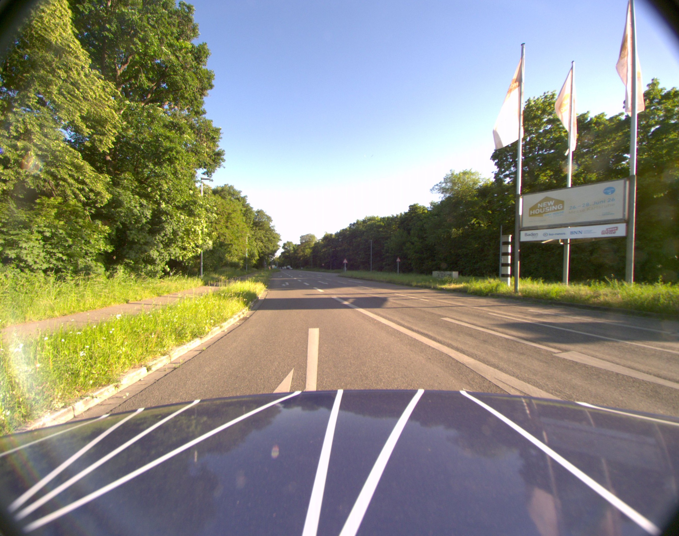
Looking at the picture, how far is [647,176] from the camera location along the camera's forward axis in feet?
60.3

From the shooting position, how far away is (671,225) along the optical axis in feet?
63.2

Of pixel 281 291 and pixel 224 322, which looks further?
pixel 281 291

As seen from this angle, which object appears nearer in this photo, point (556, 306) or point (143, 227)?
point (556, 306)

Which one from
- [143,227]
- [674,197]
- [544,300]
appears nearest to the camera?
[544,300]

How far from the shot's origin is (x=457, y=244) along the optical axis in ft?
116

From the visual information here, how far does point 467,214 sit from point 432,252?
26.6 feet

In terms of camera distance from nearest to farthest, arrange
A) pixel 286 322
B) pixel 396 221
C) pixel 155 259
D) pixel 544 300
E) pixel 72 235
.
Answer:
pixel 286 322 < pixel 544 300 < pixel 72 235 < pixel 155 259 < pixel 396 221

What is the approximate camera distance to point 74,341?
4.00 meters

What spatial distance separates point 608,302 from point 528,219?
435 centimetres

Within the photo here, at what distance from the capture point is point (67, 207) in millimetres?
8968

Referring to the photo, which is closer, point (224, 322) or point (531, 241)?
point (224, 322)

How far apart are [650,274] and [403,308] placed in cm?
2475

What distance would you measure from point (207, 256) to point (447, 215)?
109 ft

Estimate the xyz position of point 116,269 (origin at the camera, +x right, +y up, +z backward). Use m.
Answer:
(-11.41, 0.05, -12.13)

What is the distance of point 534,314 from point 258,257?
64208mm

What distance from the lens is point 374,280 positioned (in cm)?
2463

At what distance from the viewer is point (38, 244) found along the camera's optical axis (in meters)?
8.99

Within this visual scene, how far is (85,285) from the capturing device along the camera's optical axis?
9.02m

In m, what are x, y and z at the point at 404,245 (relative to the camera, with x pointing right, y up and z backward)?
(12.63, 5.07, -47.31)

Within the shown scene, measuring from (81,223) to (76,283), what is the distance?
2518 mm

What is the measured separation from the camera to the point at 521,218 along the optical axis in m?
10.7

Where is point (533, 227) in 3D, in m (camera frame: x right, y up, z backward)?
(8.38, 1.86, -10.36)
